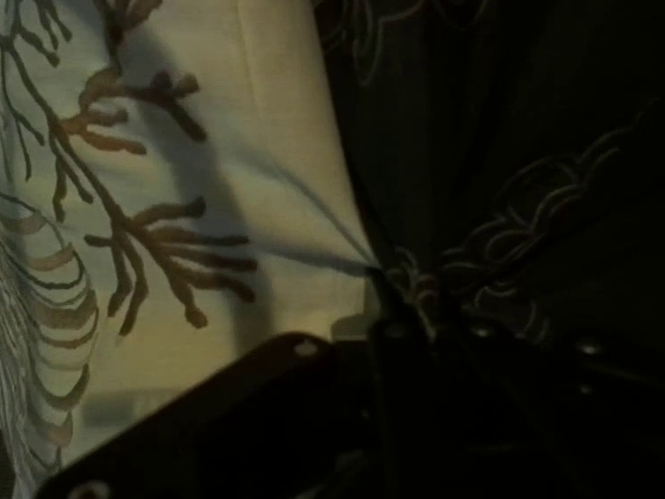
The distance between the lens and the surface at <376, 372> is 11.2 cm.
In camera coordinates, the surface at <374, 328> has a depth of 13.2 cm.
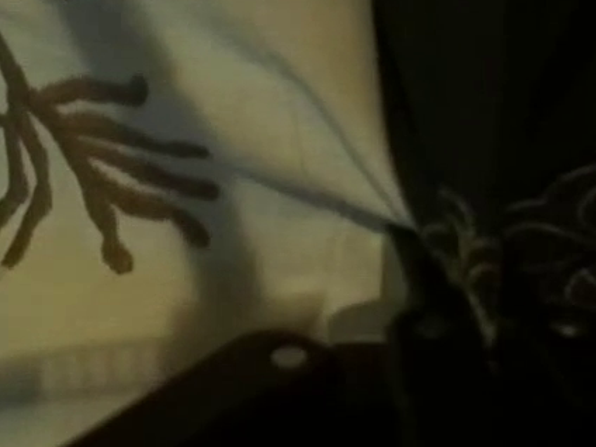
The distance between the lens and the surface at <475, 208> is 15.6 cm.
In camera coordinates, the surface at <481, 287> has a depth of 14.2 cm.
